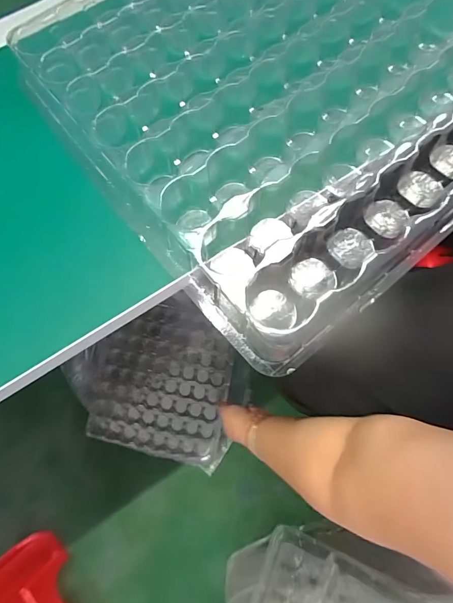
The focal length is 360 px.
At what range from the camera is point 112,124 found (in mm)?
267

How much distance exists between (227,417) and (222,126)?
0.449 metres

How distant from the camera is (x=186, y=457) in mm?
859

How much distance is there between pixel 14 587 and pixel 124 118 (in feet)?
2.796

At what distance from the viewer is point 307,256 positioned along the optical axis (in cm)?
24.5

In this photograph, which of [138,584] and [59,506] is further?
[59,506]

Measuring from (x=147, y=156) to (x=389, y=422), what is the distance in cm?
30.3

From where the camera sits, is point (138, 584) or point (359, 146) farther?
point (138, 584)

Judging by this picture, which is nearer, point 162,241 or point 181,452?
point 162,241

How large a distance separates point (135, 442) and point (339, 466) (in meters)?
0.622

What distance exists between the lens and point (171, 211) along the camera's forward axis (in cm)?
25.2

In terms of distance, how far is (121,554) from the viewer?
870mm

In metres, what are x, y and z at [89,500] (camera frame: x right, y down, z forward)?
(-0.375, 0.522, 1.004)

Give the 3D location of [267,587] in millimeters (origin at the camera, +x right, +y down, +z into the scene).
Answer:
(55, 408, 576)

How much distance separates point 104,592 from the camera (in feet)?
2.670

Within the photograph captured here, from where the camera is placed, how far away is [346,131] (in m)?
0.275

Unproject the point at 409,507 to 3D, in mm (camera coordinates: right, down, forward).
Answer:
(126, 140, 276)

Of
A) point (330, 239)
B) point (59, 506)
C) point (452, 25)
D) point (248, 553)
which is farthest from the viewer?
point (59, 506)

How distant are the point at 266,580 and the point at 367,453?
39.0 centimetres

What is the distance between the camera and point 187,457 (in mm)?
859

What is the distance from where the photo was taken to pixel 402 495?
0.929ft

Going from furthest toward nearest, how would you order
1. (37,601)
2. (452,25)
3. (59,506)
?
(59,506) > (37,601) > (452,25)

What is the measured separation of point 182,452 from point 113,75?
2.567ft
